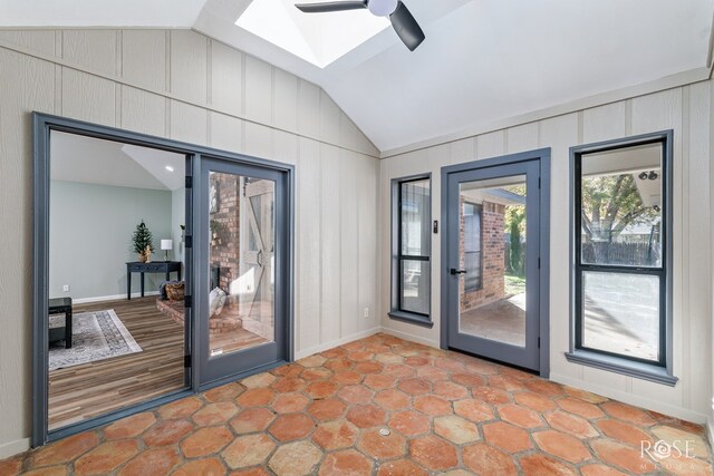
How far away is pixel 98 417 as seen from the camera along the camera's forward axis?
7.75ft

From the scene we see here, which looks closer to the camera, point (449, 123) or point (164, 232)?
point (449, 123)

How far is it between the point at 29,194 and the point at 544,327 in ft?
13.6

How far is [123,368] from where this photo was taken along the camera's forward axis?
132 inches

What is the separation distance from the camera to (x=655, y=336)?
260 cm

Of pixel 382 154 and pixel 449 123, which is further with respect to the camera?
pixel 382 154

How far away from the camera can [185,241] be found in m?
2.83

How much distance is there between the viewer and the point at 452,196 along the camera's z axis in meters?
3.74

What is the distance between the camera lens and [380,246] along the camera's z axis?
14.7 ft

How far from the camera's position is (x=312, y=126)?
3.66 m

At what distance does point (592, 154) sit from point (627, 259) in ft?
3.14

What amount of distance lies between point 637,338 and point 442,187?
2.26 m

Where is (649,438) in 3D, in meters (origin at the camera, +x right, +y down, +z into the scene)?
(1.96, 1.34, 2.14)

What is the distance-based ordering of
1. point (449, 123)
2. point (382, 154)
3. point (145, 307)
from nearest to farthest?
1. point (449, 123)
2. point (382, 154)
3. point (145, 307)

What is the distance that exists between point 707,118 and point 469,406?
273 cm

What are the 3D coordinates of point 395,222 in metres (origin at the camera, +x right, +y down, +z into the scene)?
(0.53, -0.22, 4.41)

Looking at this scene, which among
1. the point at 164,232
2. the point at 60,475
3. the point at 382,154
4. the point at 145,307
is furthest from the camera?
the point at 164,232

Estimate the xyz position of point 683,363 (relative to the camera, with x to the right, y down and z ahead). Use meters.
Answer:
(2.43, 0.94, 2.38)

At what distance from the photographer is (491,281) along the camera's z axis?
11.5 ft

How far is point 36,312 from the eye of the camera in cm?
205

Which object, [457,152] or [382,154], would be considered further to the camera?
[382,154]

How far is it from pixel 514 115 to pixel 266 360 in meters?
3.57

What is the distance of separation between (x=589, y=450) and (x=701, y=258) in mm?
1604
